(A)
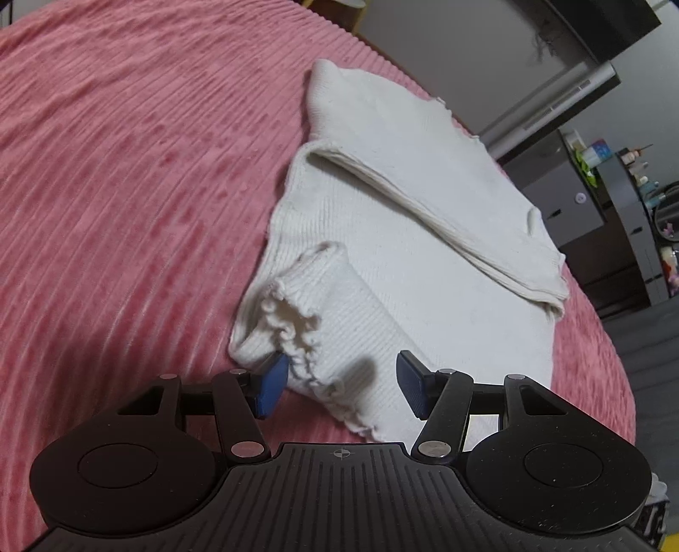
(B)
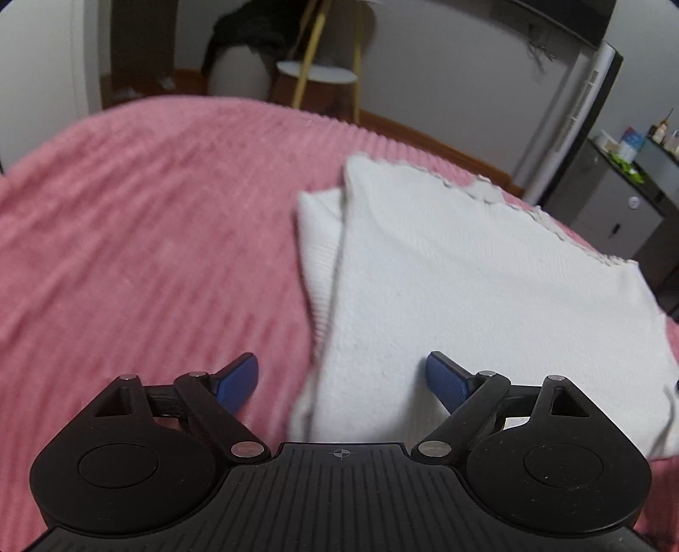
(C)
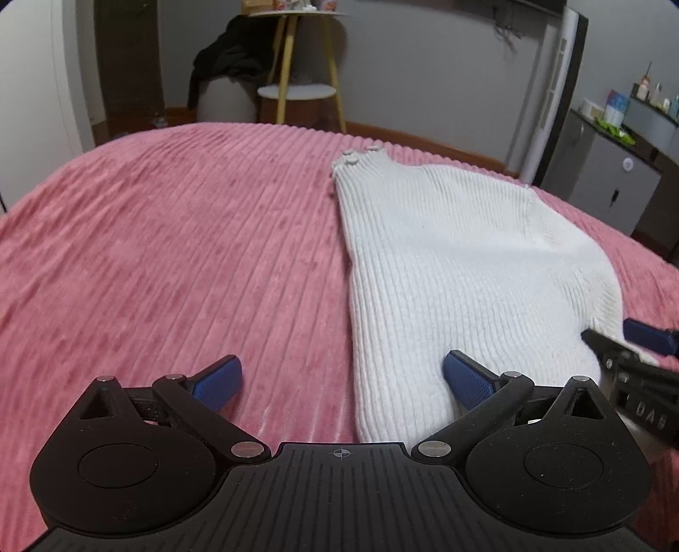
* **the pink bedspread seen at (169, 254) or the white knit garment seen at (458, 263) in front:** the white knit garment
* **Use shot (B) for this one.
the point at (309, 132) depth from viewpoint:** 31.8 cm
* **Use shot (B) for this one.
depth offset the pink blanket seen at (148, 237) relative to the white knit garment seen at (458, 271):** -2.9 cm
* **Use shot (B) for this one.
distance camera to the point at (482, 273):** 22.9 cm
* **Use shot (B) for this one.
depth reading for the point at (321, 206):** 23.2 cm
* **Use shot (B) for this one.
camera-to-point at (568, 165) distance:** 107.0 cm
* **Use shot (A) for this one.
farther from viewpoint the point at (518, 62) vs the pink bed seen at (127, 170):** the point at (518, 62)
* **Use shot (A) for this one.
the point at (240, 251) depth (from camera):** 19.6 cm
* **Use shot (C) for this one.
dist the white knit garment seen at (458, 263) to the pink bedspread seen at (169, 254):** 20.1 cm
